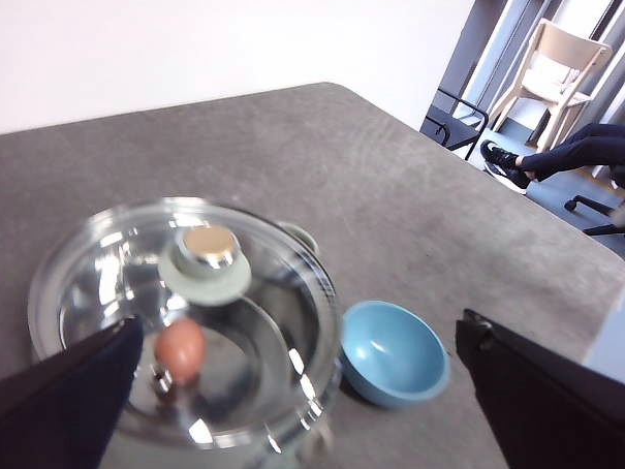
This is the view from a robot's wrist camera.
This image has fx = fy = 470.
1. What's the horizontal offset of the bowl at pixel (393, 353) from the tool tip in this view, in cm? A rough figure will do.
Looks like 10 cm right.
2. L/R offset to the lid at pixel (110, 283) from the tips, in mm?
170 mm left or so.
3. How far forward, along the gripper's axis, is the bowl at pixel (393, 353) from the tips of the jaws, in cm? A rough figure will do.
34 cm in the pointing direction.
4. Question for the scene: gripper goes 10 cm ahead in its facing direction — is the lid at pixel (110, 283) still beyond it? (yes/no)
yes
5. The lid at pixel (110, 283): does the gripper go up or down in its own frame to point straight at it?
Move the gripper down.
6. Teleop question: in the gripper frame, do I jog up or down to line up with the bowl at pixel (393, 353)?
Shift down.
